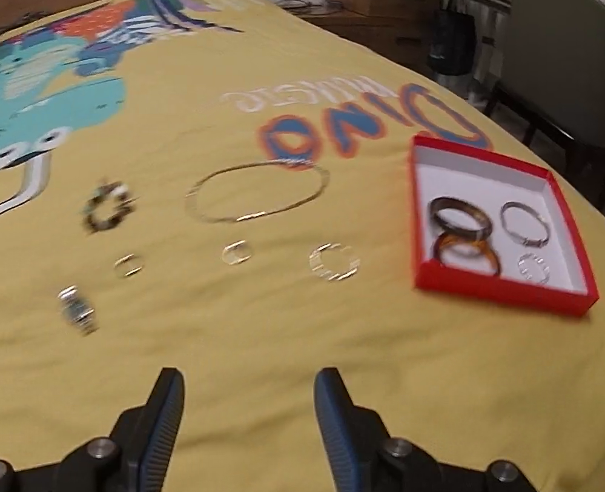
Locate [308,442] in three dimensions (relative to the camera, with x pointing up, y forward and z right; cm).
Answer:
(-12.9, 22.3, 0.7)

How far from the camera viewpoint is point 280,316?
289 mm

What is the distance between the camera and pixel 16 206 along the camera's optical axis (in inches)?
14.49

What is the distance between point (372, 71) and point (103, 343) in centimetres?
67.2

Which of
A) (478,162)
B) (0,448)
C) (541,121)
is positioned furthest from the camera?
(541,121)

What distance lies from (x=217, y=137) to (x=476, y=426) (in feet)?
1.410

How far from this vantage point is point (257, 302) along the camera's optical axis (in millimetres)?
298

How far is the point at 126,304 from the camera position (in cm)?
28.9

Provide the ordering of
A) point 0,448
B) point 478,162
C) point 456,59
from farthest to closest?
point 456,59
point 478,162
point 0,448

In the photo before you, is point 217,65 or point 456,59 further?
point 456,59

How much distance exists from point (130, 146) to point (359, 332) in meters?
0.376

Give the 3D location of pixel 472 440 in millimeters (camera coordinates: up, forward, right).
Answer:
(-133, 220, 127)

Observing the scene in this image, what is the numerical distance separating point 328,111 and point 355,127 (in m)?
0.057

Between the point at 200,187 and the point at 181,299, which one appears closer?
the point at 181,299

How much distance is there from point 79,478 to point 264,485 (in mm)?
180

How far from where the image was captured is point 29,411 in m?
0.215

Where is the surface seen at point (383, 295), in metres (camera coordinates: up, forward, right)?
(-0.041, 0.312, 0.069)

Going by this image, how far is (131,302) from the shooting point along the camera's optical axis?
0.291 m

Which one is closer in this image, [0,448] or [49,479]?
[49,479]

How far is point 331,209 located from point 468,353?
0.192 metres

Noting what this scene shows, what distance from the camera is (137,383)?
24.3 centimetres

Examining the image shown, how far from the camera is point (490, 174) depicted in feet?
1.433

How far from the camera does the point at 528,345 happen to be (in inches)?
10.94
